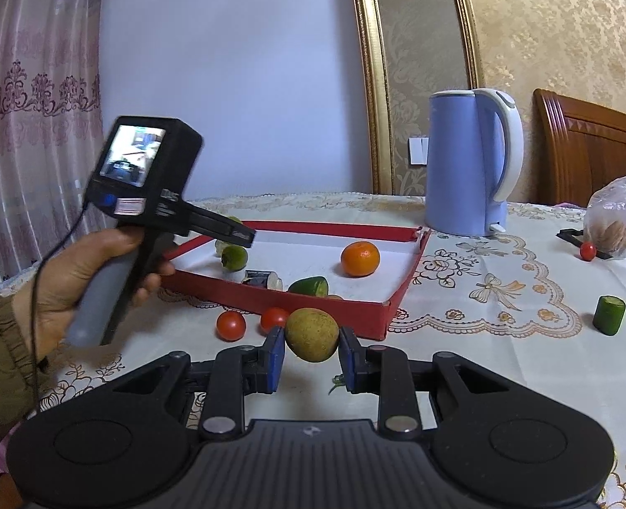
the point at (78, 361) camera depth: 229 mm
range to the point at (424, 260): 376 mm
the point at (59, 195) minus the yellow-brown fruit seen at (313, 333) depth: 885 mm
further back: the point at (239, 112) or the point at (204, 203): the point at (239, 112)
sensor-to-point at (157, 370) distance: 77 mm
range the yellow-brown fruit seen at (313, 333) to the point at (74, 214): 1488 mm
viewer distance to the point at (74, 214): 1113 mm
estimated 3D distance, the point at (204, 203) to the point at (239, 112): 437 mm
